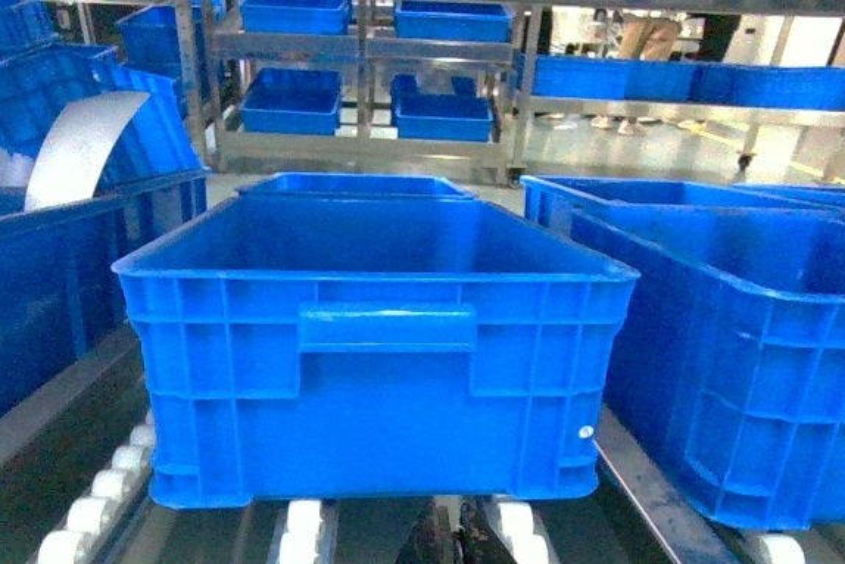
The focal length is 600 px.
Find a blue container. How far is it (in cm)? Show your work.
Location: (412, 342)
Endpoints: (144, 354), (610, 341)
Apparent size = sqrt((610 - 144)^2 + (354 - 341)^2) = 466 px
True size ≈ 29.0 cm
Distance from the camera = focal length * true size / apparent size = 600 * 29.0 / 466 = 37.3 cm
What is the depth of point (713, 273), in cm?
38.9
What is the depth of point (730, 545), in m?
0.41
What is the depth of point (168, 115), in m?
0.97
